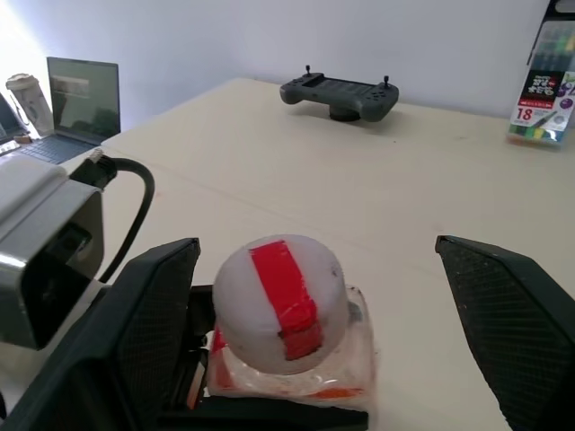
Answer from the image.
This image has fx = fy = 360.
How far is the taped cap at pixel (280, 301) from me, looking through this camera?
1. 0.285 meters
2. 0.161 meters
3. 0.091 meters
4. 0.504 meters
3.
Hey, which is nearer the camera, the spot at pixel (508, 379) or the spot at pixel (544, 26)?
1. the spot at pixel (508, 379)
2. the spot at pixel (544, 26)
1.
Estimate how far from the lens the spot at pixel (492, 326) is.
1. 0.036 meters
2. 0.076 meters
2.
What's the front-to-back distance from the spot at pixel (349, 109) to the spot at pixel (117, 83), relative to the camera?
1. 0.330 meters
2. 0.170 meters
1.
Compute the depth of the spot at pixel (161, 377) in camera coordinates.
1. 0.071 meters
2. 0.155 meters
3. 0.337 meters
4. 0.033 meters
1.
